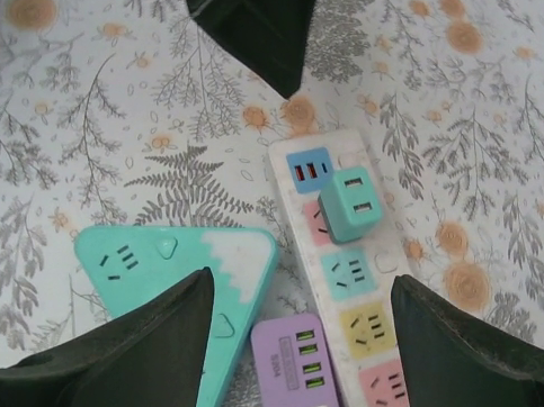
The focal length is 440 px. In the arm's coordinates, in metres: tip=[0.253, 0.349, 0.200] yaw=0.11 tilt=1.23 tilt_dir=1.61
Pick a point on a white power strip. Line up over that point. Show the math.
White power strip: pixel (384, 255)
Where the gripper would land: (258, 335)
Error right in the image ≈ 0.090 m
Error up in the image ≈ 0.060 m
Image right, in the arm's axes = (cos(yaw), sin(yaw)) = (cos(0.11), sin(0.11)) = (0.994, 0.110)
Image up, in the arm's axes = (-sin(yaw), cos(yaw)) = (-0.110, 0.994)
Move = error right × image right + error up × image up = 0.090 × (0.994, 0.110) + 0.060 × (-0.110, 0.994) = (0.083, 0.070) m
Goal = tip + move = (0.253, 0.349) + (0.083, 0.070) = (0.336, 0.419) m
Distance to move = √(0.083² + 0.070²) = 0.109 m
Lined up to begin with (within 0.02 m)? 0.109 ≥ 0.02, so no
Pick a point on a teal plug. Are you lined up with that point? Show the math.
Teal plug: pixel (347, 205)
Where the gripper would land: (258, 335)
Error right in the image ≈ 0.049 m
Error up in the image ≈ 0.079 m
Image right, in the arm's axes = (cos(yaw), sin(yaw)) = (cos(0.11), sin(0.11)) = (0.994, 0.110)
Image up, in the arm's axes = (-sin(yaw), cos(yaw)) = (-0.110, 0.994)
Move = error right × image right + error up × image up = 0.049 × (0.994, 0.110) + 0.079 × (-0.110, 0.994) = (0.040, 0.084) m
Goal = tip + move = (0.253, 0.349) + (0.040, 0.084) = (0.293, 0.433) m
Distance to move = √(0.040² + 0.084²) = 0.093 m
Lined up (within 0.02 m)? 0.093 ≥ 0.02, so no
